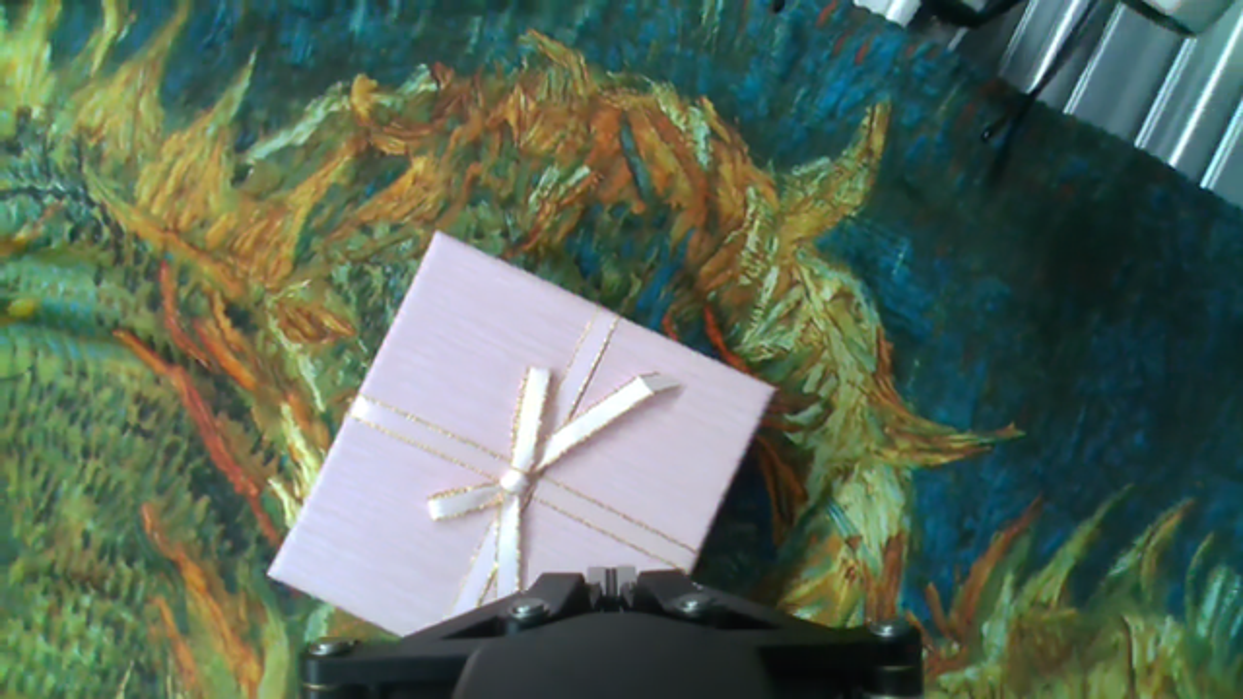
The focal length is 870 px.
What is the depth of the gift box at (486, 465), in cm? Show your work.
True size ~ 14.9 cm
Edges: (354, 403), (693, 563)
Apparent size = sqrt((693 - 354)**2 + (563 - 403)**2) = 375 px
Depth = focal length * true size / apparent size = 870 * 14.9 / 375 = 34.6 cm
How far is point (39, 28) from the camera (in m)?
0.415
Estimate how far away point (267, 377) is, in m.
0.417
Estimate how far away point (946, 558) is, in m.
0.431
